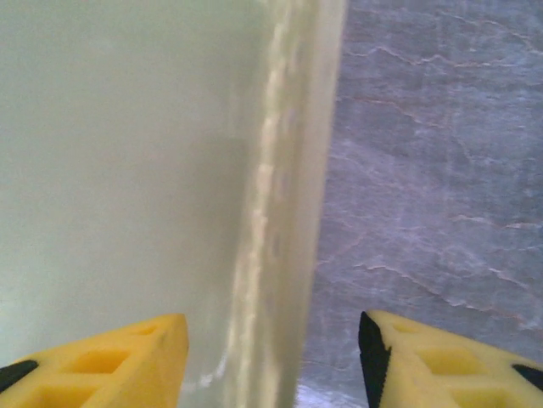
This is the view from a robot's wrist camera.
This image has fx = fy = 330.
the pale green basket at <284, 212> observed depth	150 millimetres
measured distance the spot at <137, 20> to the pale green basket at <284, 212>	101 millimetres
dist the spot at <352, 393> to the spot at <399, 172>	111 millimetres
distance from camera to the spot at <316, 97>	146 millimetres
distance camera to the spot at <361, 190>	154 millimetres
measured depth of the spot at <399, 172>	155 millimetres
